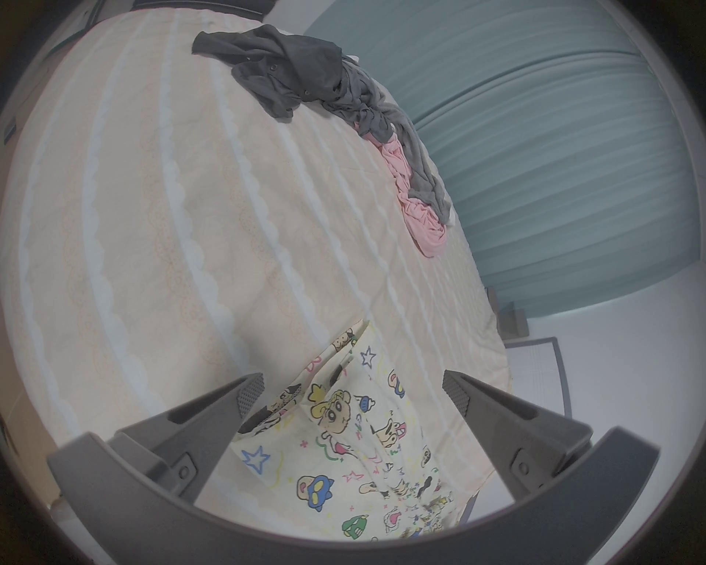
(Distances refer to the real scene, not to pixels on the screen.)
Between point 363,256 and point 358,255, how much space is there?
11mm

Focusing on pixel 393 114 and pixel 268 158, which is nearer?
pixel 268 158

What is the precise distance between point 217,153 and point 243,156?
30 mm

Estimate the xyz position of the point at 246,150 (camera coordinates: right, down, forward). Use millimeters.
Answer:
(-121, -151, 174)

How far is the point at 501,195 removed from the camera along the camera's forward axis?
100.2 centimetres

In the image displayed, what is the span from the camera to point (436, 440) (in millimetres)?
310

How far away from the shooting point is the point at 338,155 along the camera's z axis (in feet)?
0.978

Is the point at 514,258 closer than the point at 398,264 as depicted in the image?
No

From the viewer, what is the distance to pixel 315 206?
0.762ft

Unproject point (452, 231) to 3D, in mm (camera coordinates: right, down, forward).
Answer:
(454, -230, 785)

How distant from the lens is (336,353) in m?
0.200

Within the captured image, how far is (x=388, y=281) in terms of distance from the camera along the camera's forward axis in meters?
0.306

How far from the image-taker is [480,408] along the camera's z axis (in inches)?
2.25

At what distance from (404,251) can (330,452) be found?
346mm

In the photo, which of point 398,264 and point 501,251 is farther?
point 501,251

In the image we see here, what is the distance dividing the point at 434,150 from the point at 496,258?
900 millimetres

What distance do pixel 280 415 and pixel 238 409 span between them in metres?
0.086

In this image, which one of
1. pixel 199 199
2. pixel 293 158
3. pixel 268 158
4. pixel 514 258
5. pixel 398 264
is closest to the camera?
pixel 199 199

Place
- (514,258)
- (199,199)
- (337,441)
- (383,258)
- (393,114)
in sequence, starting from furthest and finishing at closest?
(514,258) → (393,114) → (383,258) → (337,441) → (199,199)

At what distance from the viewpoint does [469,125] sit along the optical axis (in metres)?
0.896

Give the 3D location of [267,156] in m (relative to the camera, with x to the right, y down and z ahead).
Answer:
(-0.103, -0.152, 0.193)

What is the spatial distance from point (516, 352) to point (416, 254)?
4.274ft

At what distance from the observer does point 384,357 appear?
0.229 metres
